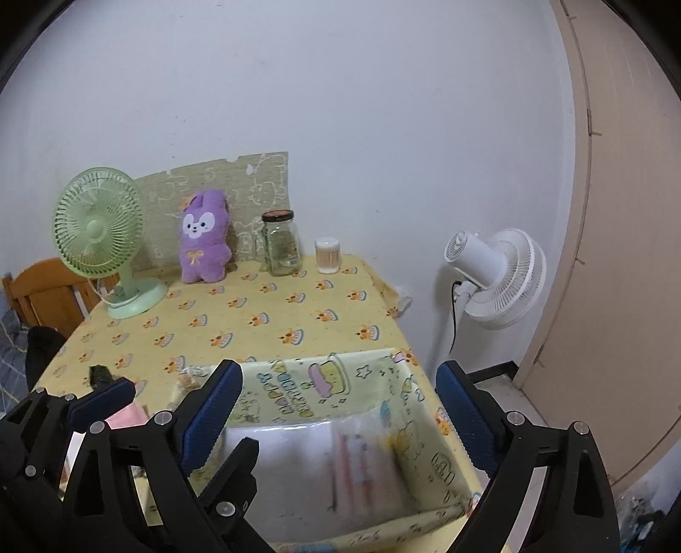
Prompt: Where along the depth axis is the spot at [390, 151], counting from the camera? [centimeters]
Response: Approximately 60 cm.

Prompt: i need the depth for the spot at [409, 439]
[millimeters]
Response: Approximately 176 mm.

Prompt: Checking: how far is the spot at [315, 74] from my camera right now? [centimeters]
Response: Approximately 48 cm.

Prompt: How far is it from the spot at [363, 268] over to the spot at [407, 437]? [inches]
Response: Approximately 19 in.

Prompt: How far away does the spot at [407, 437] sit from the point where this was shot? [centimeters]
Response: Approximately 18 cm.

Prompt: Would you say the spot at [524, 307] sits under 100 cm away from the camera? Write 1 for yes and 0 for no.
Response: 1

